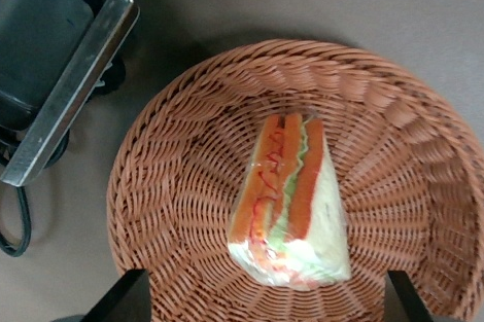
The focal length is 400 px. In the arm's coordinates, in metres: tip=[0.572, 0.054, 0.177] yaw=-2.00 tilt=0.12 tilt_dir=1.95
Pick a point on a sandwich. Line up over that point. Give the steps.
Sandwich: at (289, 205)
Spot straight below the gripper: (285, 222)
Offset right in the picture ≈ 0.000 m
Offset up in the picture ≈ 0.004 m
Picture right, in the arm's axes = (cos(yaw), sin(yaw)) = (cos(-2.00), sin(-2.00)) = (-0.416, -0.909)
Picture up, in the arm's axes = (-sin(yaw), cos(yaw)) = (0.909, -0.416)
Move = offset right * picture right + offset up * picture up = 0.000 * (-0.416, -0.909) + 0.004 * (0.909, -0.416) = (0.004, -0.002) m
Target = tip + move = (0.572, 0.054) + (0.004, -0.002) = (0.576, 0.052) m
Length of the move = sqrt(0.004^2 + (-0.002)^2) = 0.004 m
Lined up before the move (within 0.02 m)? 0.004 < 0.02, so yes
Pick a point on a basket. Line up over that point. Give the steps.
Basket: at (420, 154)
Spot straight below the gripper: (285, 222)
Offset right in the picture ≈ 0.093 m
Offset up in the picture ≈ 0.008 m
Picture right, in the arm's axes = (cos(yaw), sin(yaw)) = (cos(-2.00), sin(-2.00)) = (-0.416, -0.909)
Picture up, in the arm's axes = (-sin(yaw), cos(yaw)) = (0.909, -0.416)
Move = offset right * picture right + offset up * picture up = 0.093 * (-0.416, -0.909) + 0.008 * (0.909, -0.416) = (-0.031, -0.088) m
Target = tip + move = (0.572, 0.054) + (-0.031, -0.088) = (0.541, -0.034) m
Length of the move = sqrt((-0.031)^2 + (-0.088)^2) = 0.093 m
Lined up before the move (within 0.02 m)? 0.093 >= 0.02, so no
